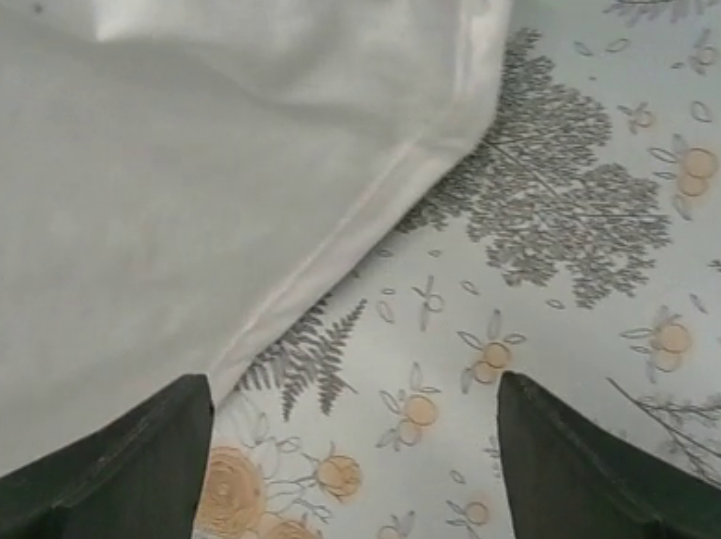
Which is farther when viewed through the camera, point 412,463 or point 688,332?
point 412,463

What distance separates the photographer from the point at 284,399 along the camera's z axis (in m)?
0.31

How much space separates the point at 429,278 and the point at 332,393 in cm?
6.2

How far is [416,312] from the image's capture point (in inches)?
11.22

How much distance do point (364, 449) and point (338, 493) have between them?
0.071ft

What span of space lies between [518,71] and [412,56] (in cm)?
7.3

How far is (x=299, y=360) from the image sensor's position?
1.001ft

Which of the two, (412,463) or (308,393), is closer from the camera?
(412,463)

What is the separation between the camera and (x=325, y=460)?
0.29 meters

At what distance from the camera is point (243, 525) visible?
0.31 meters

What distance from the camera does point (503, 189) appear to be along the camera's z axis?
276mm

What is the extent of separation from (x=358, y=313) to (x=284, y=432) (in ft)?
0.20

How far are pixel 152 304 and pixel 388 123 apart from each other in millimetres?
135

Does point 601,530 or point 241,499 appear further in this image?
point 241,499

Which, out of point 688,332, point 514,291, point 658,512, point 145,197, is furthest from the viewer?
point 145,197

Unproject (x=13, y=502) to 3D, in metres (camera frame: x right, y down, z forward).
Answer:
(-0.039, 0.027, 0.081)

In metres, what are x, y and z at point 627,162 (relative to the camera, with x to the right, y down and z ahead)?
(0.094, -0.038, 0.258)

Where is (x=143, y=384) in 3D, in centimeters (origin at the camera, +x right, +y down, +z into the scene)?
(-9.5, 5.1, 31.8)

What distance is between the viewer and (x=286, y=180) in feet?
0.91

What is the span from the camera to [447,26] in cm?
22.4

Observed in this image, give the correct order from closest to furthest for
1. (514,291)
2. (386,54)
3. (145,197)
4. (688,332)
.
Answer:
(386,54) → (688,332) → (514,291) → (145,197)

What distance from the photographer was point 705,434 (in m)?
0.24

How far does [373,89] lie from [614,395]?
132mm
